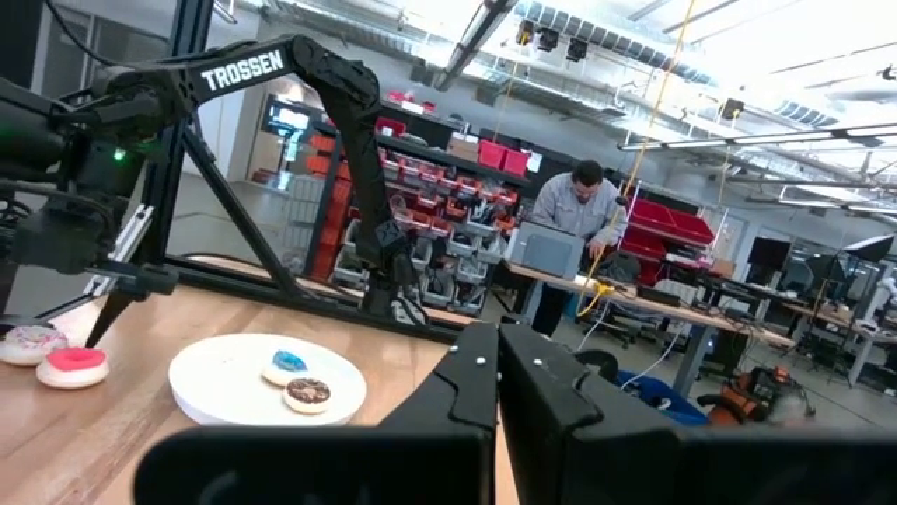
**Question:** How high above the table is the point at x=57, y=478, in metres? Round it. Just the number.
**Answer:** 0.00

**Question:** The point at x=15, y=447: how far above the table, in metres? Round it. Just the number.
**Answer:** 0.00

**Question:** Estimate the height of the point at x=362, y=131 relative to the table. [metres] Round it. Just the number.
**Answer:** 0.29

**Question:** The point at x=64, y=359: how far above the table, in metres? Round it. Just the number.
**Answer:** 0.02

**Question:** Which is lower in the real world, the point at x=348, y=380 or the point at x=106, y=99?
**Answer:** point at x=348, y=380

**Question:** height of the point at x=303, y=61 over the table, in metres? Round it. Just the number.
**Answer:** 0.35

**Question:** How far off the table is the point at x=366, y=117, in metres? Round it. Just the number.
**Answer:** 0.31

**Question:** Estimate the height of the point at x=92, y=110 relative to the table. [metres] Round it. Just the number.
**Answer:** 0.23

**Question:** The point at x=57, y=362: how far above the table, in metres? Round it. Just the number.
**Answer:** 0.02

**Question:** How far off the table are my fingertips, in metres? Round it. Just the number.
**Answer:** 0.24

